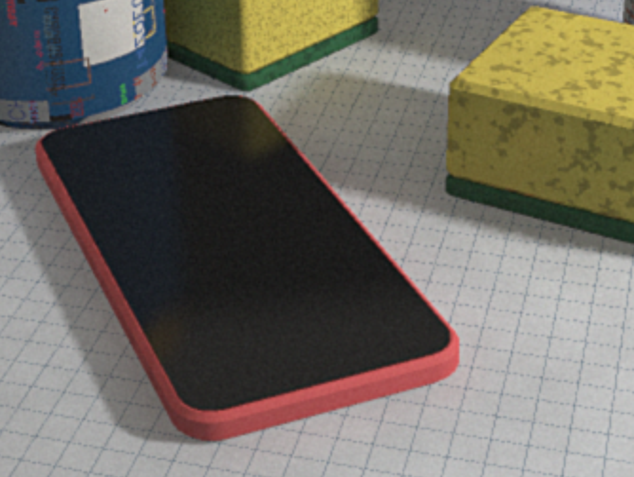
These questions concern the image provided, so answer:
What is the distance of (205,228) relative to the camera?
40.1cm

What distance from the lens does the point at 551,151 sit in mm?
405

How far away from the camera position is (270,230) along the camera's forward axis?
15.73 inches

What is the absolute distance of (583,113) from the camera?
395 mm

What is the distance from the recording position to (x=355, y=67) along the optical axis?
0.500 metres

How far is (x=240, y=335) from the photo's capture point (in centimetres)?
36.1

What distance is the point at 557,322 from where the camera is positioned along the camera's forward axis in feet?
1.242
